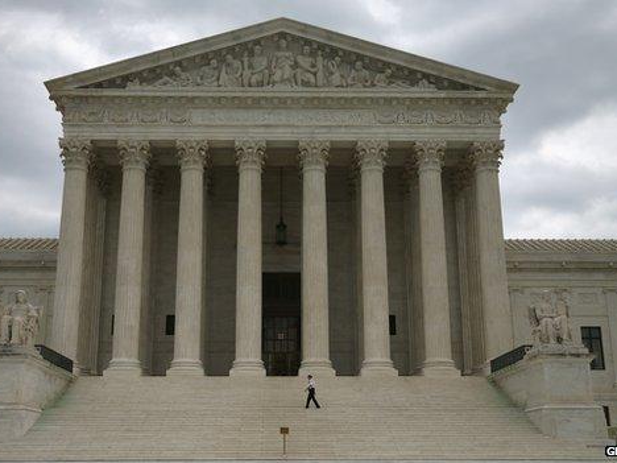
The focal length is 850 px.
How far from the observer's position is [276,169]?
47720 mm

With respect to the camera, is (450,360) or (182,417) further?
(450,360)

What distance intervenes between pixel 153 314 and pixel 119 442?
53.7 ft

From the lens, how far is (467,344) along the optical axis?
1715 inches

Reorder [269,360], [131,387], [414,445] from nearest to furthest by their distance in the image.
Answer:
1. [414,445]
2. [131,387]
3. [269,360]

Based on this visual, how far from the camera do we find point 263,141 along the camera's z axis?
135ft

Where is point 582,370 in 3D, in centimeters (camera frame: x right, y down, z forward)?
(1013, 513, 3190)

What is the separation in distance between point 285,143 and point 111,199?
1083cm

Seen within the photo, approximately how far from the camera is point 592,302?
48.3m

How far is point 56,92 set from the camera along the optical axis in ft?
134

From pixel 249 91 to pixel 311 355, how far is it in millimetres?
12915

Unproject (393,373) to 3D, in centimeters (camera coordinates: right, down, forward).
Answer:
(383, 642, 3861)

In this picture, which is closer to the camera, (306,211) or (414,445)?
(414,445)

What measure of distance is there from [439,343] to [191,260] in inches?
479

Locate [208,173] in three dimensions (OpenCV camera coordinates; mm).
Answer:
(-5418, -3158, 46380)

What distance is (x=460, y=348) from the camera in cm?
4389

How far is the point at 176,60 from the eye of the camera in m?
41.3

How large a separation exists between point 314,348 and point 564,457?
13.5 metres

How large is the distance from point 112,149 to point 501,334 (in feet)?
68.3

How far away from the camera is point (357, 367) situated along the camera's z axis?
44546 mm

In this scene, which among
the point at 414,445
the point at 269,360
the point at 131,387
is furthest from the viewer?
the point at 269,360

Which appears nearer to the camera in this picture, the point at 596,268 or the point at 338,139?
the point at 338,139

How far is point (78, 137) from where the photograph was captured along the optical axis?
40.7 meters
